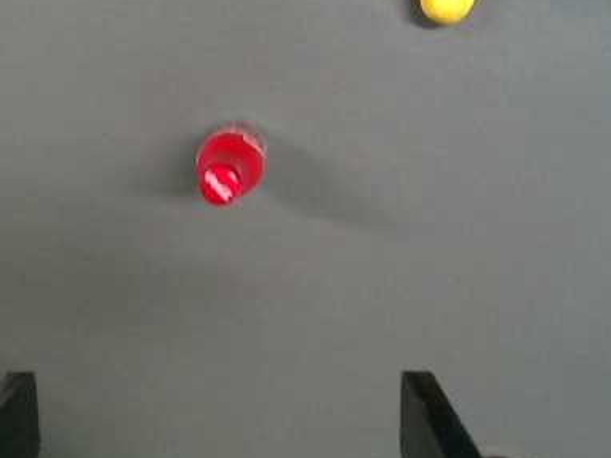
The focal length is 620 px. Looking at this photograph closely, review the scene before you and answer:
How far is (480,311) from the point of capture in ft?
2.08

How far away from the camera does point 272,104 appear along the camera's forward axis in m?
0.57

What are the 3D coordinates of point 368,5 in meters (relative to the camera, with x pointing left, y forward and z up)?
(-0.057, 0.549, 0.202)

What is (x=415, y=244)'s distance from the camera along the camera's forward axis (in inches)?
24.13

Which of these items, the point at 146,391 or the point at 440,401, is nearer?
the point at 440,401

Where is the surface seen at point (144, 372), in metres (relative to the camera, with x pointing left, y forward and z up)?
(0.166, 0.636, -0.147)

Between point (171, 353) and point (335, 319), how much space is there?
0.553 feet

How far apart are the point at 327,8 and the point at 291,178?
0.525 feet

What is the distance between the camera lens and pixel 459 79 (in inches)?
22.53

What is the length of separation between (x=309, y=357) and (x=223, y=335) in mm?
90

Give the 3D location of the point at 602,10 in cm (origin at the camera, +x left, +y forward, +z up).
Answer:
(-26.7, 56.2, 19.8)

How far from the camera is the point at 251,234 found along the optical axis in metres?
0.60

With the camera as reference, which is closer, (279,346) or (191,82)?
(191,82)

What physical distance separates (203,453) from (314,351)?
164 mm

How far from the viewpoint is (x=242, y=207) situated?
1.948 feet

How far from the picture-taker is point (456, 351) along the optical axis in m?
0.65

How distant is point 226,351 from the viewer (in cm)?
63.3

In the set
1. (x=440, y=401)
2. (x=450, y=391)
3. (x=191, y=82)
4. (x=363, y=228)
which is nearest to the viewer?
(x=440, y=401)

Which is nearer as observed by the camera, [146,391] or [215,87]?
[215,87]

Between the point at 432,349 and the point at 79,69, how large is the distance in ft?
1.45

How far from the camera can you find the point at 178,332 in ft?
2.05

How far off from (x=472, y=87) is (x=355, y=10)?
0.13 metres

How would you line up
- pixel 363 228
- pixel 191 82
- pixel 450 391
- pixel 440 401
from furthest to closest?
pixel 450 391, pixel 363 228, pixel 191 82, pixel 440 401
